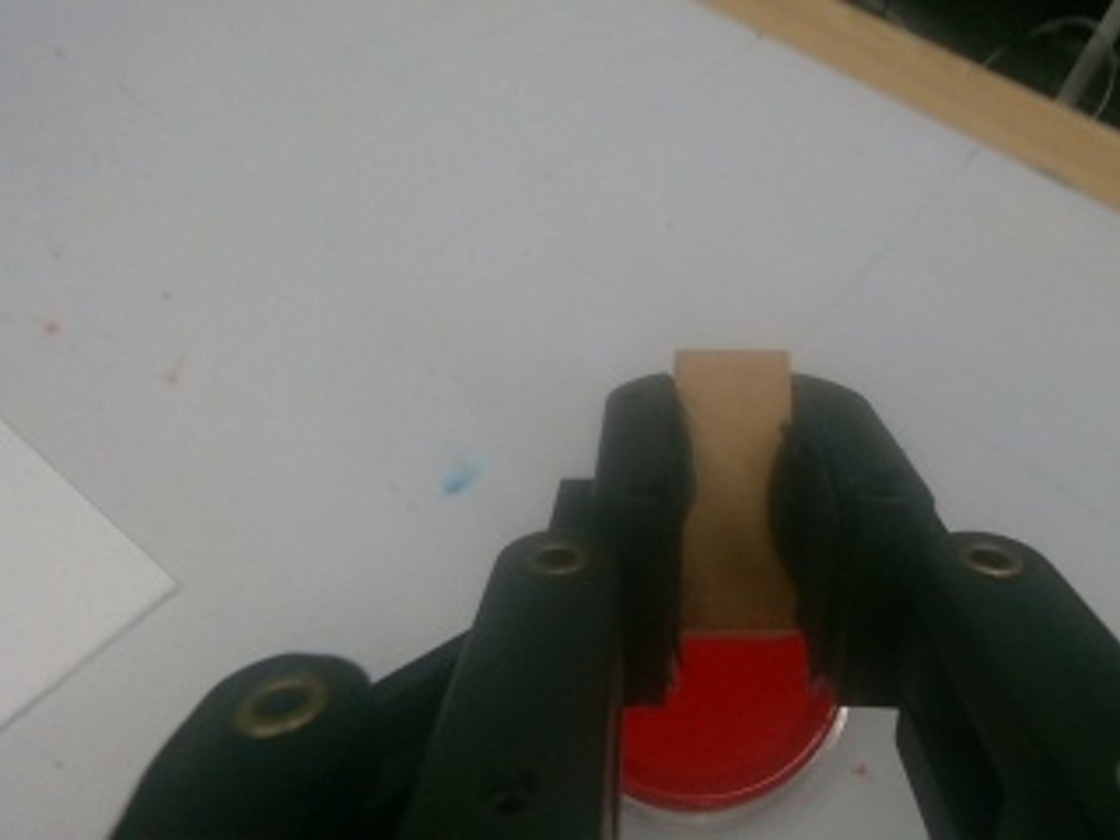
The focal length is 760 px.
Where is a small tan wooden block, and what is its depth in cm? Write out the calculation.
Pixel: (733, 379)
Opposite edges: (732, 350), (737, 630)
Apparent size = sqrt((737 - 732)^2 + (630 - 350)^2) = 280 px
True size: about 3.7 cm
Distance = focal length * true size / apparent size = 760 * 3.7 / 280 = 10.0 cm
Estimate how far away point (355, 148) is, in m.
0.293
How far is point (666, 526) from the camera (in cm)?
7.9
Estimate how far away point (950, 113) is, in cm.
36.9
